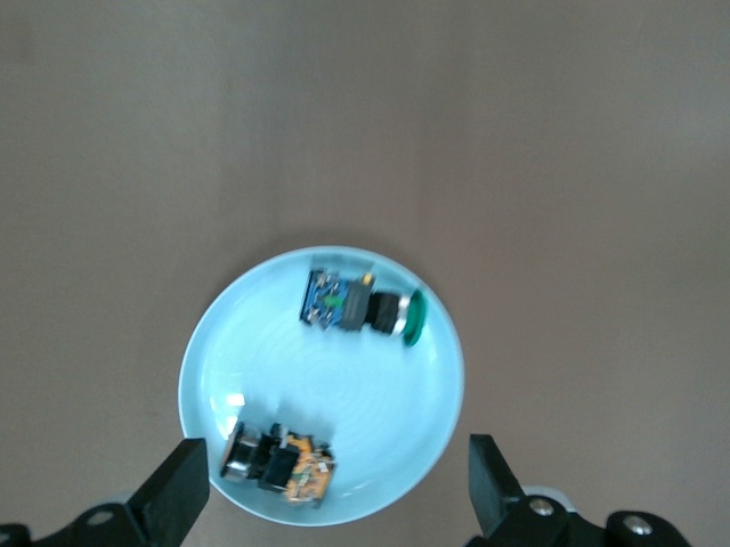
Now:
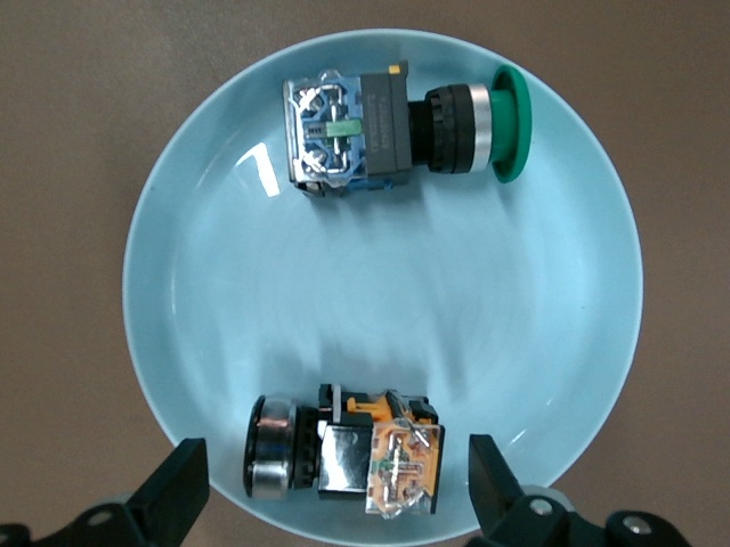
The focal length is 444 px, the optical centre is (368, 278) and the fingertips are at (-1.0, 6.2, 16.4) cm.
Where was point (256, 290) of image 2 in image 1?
[255, 360]
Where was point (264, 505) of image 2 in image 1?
[226, 484]
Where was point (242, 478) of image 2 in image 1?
[221, 466]
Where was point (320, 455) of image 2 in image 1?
[267, 463]
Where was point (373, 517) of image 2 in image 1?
[283, 504]
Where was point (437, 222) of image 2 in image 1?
[365, 353]
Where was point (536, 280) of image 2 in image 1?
[407, 397]
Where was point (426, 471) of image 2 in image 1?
[321, 485]
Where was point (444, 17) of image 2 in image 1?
[400, 250]
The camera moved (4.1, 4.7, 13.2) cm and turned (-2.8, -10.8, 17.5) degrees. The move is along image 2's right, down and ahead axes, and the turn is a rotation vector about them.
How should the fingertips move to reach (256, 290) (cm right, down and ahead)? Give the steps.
Same point in image 1: (255, 360)
Lens distortion: small
With the camera's turn undone = (255, 360) rotated by (2.8, 10.8, -17.5) degrees = (366, 353)
Parallax in x = 366 - 256 = 110 px
Pixels from centre = 366 - 368 = -2 px
Depth = (focal length * move right - pixels from centre * move ahead) / parallax = (444 * 4.1 - (-2) * 13.2) / 110 = (1820.4 - (-26.4)) / 110 = 1846.8 / 110 = 16.8 cm
Right of the camera = (x - centre x) * depth / focal length = (256 - 368) * 16.8 / 444 = -4.2 cm
Down from the camera = (y - centre y) * depth / focal length = (290 - 278) * 16.8 / 444 = 0.5 cm
From the fingertips = (right, down, depth) - fingertips = (-4.2, 0.5, 16.8) - (-1.0, 6.2, 16.4) = (-3.2, -5.7, 0.4) cm
Would closing now pinch that exact spot? no
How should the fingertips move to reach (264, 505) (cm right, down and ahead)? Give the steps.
Same point in image 1: (226, 484)
Lens distortion: small
With the camera's turn undone = (226, 484) rotated by (2.8, 10.8, -17.5) degrees = (376, 472)
Parallax in x = 376 - 264 = 112 px
Pixels from centre = 376 - 368 = 8 px
Depth = (focal length * move right - pixels from centre * move ahead) / parallax = (444 * 4.1 - 8 * 13.2) / 112 = (1820.4 - 105.6) / 112 = 1714.8 / 112 = 15.3 cm
Right of the camera = (x - centre x) * depth / focal length = (264 - 368) * 15.3 / 444 = -3.6 cm
Down from the camera = (y - centre y) * depth / focal length = (505 - 278) * 15.3 / 444 = 7.8 cm
From the fingertips = (right, down, depth) - fingertips = (-3.6, 7.8, 15.3) - (-1.0, 6.2, 16.4) = (-2.6, 1.6, -1.1) cm
Would closing now pinch that exact spot? maybe
